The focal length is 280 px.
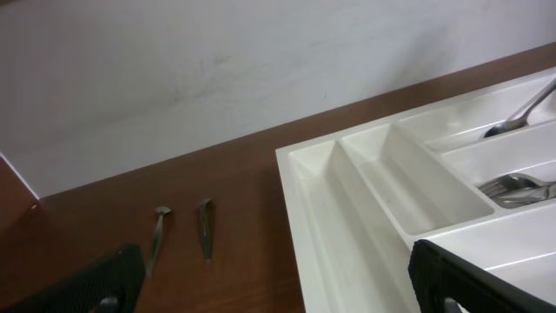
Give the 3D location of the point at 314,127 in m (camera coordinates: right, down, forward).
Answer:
(0.070, -0.060, 0.568)

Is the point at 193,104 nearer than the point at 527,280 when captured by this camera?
No

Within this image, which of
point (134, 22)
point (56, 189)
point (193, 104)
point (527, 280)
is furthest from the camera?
point (56, 189)

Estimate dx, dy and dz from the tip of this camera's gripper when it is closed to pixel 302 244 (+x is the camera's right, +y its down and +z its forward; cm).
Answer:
(2.2, 4.5, 16.0)

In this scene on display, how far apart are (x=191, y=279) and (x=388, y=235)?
0.221 metres

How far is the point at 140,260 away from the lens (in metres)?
0.095

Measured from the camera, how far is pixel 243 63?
21.98 inches

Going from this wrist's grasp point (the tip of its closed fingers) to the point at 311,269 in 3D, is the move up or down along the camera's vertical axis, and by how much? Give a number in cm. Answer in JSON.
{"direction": "down", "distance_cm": 5.7}

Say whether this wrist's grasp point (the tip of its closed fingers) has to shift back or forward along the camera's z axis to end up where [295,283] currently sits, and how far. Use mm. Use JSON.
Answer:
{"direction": "forward", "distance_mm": 184}

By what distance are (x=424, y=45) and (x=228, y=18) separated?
0.399 meters

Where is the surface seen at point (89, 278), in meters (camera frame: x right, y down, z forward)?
(-0.047, 0.030, 0.069)

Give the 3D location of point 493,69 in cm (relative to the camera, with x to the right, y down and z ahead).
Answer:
(43.4, -17.7, 56.6)

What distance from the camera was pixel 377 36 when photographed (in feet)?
1.844

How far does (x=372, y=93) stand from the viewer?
2.020ft

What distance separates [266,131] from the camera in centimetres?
61.6

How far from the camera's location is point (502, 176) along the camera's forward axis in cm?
31.8

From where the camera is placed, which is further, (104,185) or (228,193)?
(104,185)

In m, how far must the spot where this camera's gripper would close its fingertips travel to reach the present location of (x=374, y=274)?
0.205

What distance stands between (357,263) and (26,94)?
66.8 cm

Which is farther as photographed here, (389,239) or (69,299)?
(389,239)

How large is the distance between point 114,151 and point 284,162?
433 millimetres

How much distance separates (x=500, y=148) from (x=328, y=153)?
19.7cm

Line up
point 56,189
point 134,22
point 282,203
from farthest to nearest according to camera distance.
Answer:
point 56,189 > point 134,22 > point 282,203

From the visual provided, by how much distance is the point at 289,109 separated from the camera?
0.612 meters

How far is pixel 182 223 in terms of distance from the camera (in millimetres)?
414

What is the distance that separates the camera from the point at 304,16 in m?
0.531

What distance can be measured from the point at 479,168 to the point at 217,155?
1.458 feet
